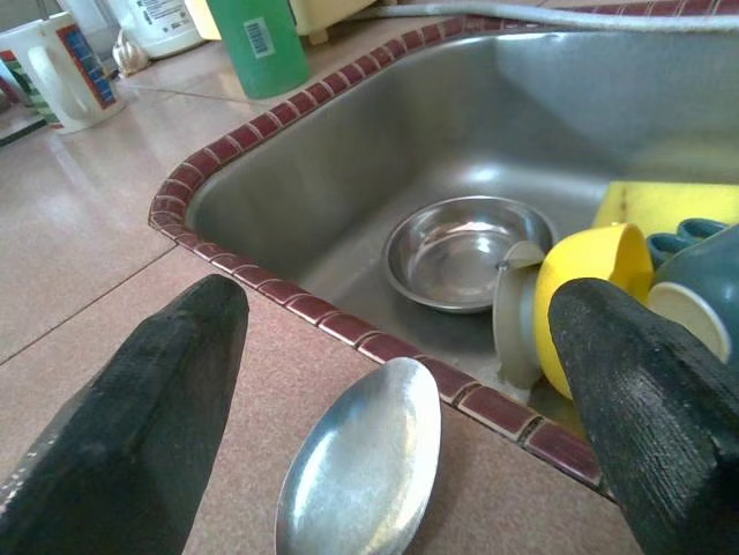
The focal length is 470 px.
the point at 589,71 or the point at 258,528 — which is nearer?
the point at 258,528

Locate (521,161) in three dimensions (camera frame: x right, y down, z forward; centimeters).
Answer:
(14.6, -10.5, 44.2)

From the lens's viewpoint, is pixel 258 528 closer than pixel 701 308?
Yes

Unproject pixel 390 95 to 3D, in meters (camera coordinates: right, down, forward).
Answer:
(0.020, -0.159, 0.418)

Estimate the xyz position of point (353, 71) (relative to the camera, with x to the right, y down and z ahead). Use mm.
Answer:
(-13, -171, 395)

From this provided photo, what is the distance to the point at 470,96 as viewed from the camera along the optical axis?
0.43 m

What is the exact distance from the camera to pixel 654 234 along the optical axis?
0.32 metres

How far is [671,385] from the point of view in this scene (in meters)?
0.06

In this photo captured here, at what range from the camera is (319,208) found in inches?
15.62

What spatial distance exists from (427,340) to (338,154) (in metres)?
0.17

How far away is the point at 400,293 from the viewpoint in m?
0.39

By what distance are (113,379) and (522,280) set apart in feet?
0.80

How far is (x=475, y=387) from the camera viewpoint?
13.4 centimetres

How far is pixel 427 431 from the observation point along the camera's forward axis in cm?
11.9

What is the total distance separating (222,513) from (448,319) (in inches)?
10.13

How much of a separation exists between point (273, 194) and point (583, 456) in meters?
0.30

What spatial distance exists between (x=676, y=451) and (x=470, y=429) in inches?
2.53

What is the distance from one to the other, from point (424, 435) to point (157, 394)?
0.08m

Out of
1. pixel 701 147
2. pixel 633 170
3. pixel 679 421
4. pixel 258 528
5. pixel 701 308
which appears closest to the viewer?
pixel 679 421

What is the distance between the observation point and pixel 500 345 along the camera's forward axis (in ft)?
0.88

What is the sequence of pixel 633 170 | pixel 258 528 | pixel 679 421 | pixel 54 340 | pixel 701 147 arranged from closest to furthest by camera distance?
pixel 679 421 < pixel 258 528 < pixel 54 340 < pixel 701 147 < pixel 633 170

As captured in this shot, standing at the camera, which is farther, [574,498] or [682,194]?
[682,194]

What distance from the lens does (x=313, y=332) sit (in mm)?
164
